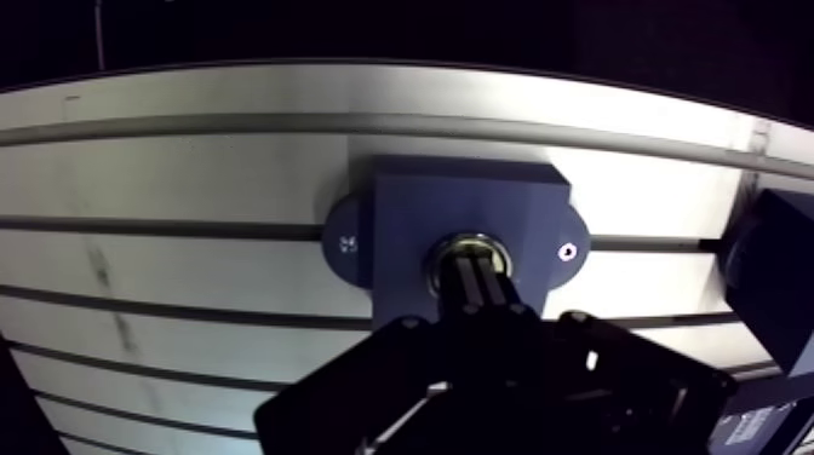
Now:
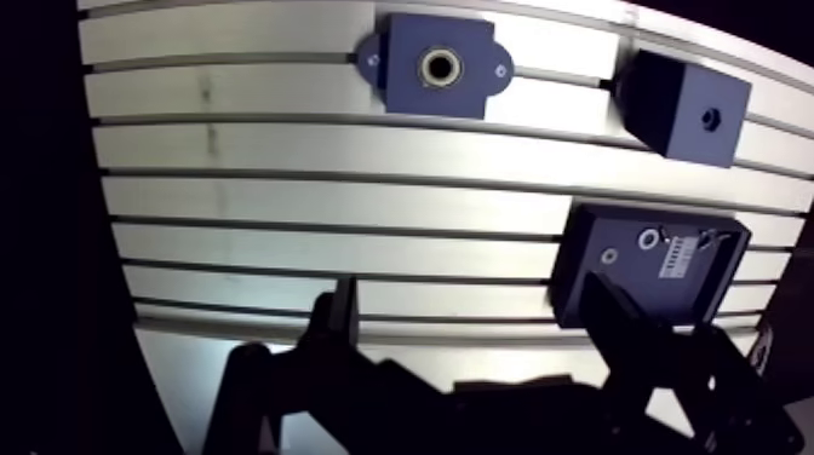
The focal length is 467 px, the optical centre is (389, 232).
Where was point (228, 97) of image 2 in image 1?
[132, 282]
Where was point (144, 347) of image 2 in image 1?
out of view
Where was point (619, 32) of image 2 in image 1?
[740, 164]
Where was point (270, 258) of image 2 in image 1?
out of view
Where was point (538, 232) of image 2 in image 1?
hidden
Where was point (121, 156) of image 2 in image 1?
[21, 331]
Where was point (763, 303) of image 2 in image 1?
out of view
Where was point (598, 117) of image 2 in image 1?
[693, 293]
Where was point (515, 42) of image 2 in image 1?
[590, 198]
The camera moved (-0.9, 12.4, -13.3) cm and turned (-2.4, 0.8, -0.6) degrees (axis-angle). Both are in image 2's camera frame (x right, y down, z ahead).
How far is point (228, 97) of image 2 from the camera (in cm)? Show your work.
In image 1: (132, 282)
Lens distortion: too large to triangulate
Depth by eye ≈ 34.9 cm
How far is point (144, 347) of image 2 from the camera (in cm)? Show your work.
In image 1: out of view, so can't triangulate
Depth by eye ≈ 47.0 cm
